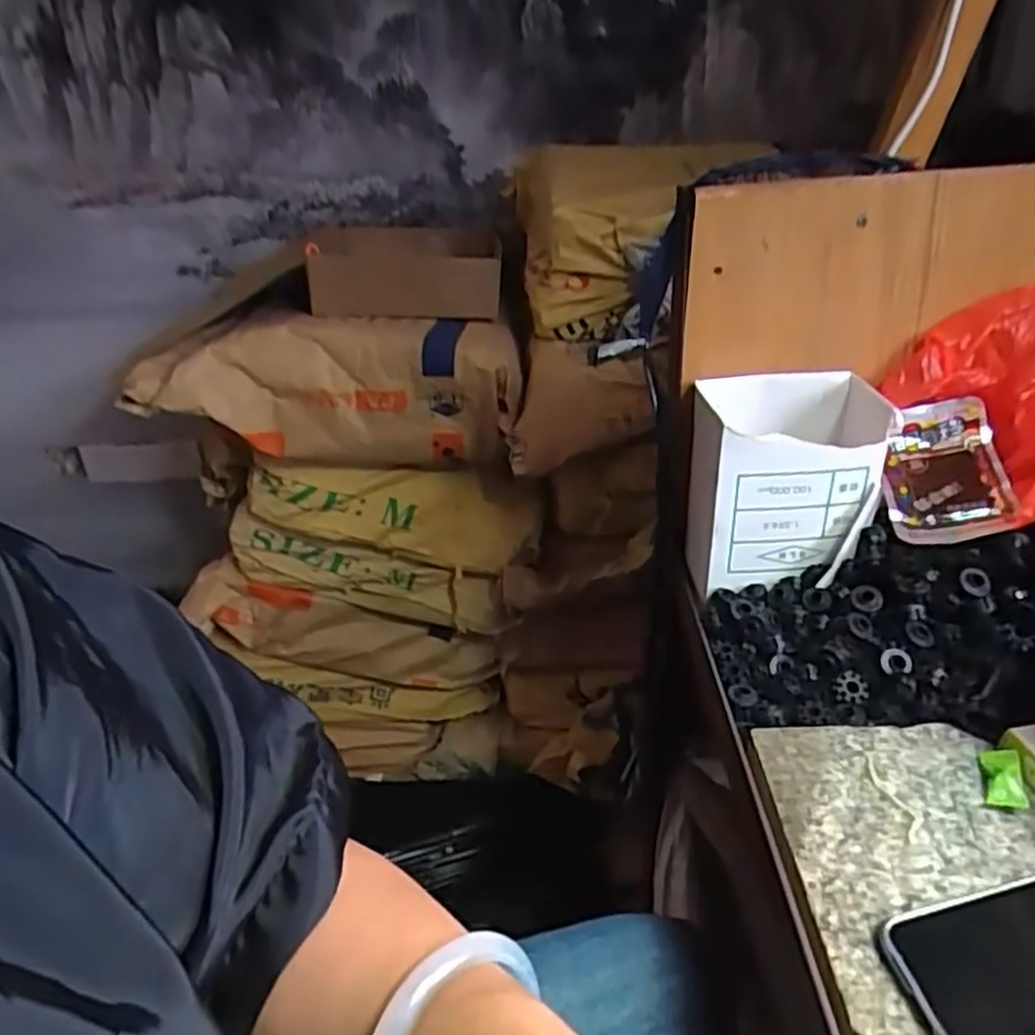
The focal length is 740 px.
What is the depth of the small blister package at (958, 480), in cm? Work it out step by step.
Edge pixels: (951, 399), (951, 544)
Real size ≈ 10.0 cm
Apparent size = 544 - 399 = 145 px
Depth = focal length * real size / apparent size = 740 * 10.0 / 145 = 51.0 cm
